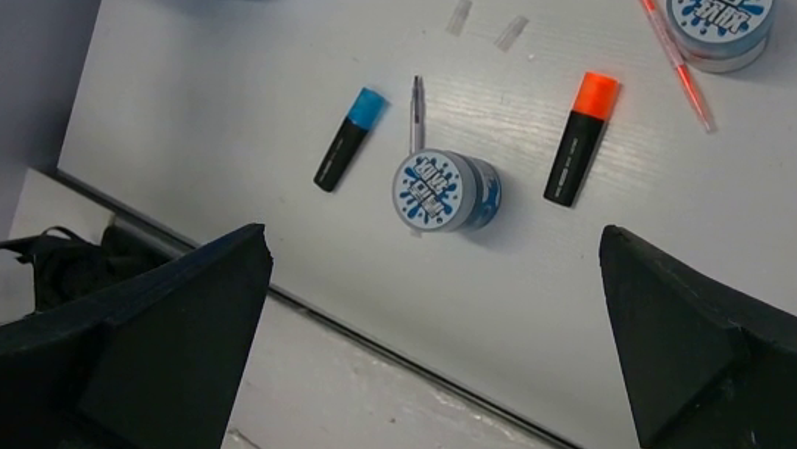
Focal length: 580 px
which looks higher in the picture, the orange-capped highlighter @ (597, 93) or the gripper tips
The orange-capped highlighter @ (597, 93) is higher in the picture.
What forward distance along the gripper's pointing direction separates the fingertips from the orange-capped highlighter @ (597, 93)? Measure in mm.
The orange-capped highlighter @ (597, 93): 244 millimetres.
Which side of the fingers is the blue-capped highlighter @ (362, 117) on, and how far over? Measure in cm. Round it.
Maybe 8 centimetres left.
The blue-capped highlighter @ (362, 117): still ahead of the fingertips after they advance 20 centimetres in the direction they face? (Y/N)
Y
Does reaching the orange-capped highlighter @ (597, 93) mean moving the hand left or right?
Going by the photo, right.
